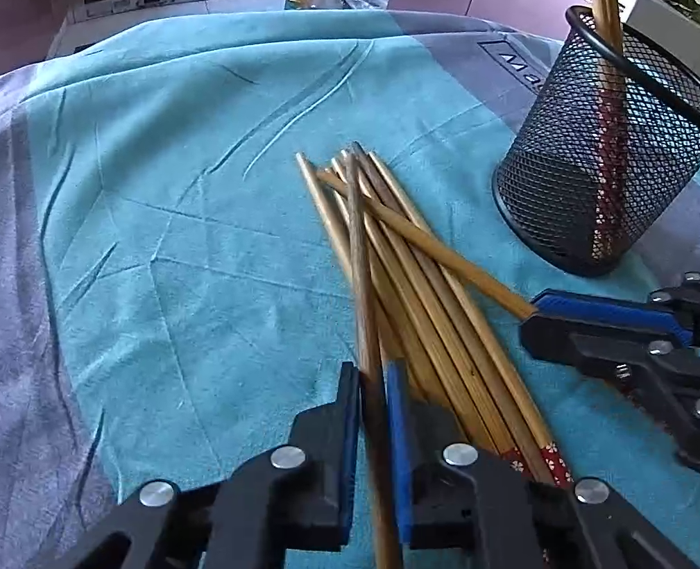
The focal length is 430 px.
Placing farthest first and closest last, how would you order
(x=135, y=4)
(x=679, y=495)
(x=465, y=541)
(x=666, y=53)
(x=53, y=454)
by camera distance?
(x=135, y=4), (x=666, y=53), (x=679, y=495), (x=53, y=454), (x=465, y=541)

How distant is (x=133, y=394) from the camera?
0.380 feet

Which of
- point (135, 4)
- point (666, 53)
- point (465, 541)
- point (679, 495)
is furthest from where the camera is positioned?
point (135, 4)

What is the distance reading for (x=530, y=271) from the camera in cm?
17.2

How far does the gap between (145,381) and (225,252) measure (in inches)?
2.17

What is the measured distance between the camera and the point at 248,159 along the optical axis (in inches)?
6.97

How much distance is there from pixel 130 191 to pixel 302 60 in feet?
0.415

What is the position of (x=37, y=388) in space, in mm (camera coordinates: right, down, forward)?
(-100, 34, 107)

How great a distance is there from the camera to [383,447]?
116 millimetres

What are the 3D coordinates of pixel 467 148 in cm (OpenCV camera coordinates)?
(6.1, -7.1, 21.1)

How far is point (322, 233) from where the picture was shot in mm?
163

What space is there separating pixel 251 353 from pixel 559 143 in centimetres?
14.1

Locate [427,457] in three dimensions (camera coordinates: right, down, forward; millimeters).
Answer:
(15, 35, 81)

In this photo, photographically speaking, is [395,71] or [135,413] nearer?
[135,413]

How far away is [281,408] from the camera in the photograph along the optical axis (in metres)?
0.124

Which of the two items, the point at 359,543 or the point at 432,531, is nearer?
the point at 432,531

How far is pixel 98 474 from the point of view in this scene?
0.327ft

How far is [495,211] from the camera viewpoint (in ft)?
0.618

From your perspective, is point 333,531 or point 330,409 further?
point 330,409

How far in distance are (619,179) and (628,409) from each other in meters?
0.093

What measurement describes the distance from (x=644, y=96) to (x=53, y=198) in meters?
0.227

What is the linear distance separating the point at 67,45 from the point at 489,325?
2152 millimetres

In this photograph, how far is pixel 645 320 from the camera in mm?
116
